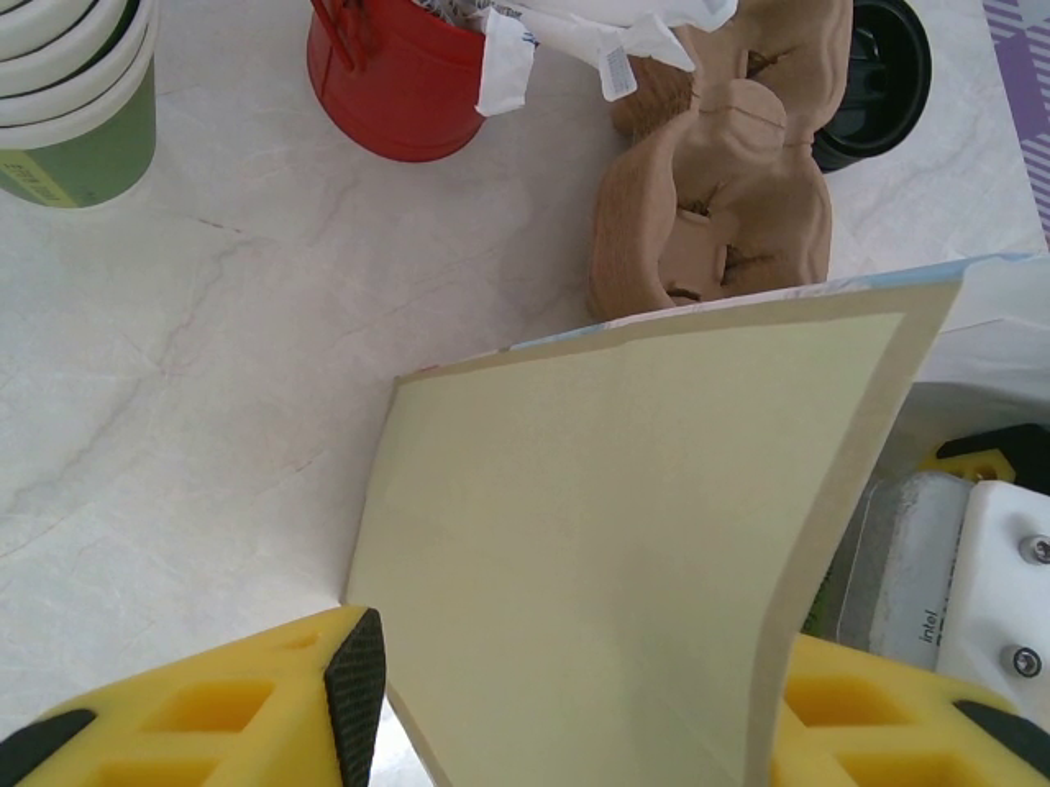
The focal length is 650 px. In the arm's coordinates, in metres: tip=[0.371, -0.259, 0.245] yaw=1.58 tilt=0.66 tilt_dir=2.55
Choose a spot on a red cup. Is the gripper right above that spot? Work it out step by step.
Red cup: at (394, 74)
Spot straight below the gripper: (324, 509)
Gap right in the picture: about 0.013 m
Gap up in the picture: about 0.168 m
Picture right, in the arm's axes = (cos(yaw), sin(yaw)) = (cos(1.58), sin(1.58)) = (-0.009, 1.000)
Picture up, in the arm's axes = (-sin(yaw), cos(yaw)) = (-1.000, -0.009)
Move = gap right * picture right + gap up * picture up = 0.013 * (-0.009, 1.000) + 0.168 * (-1.000, -0.009) = (-0.168, 0.011) m
Target = tip + move = (0.371, -0.259) + (-0.168, 0.011) = (0.203, -0.248) m
Length of the move = sqrt((-0.168)^2 + 0.011^2) = 0.168 m
Lined up (within 0.02 m)? 0.168 >= 0.02, so no
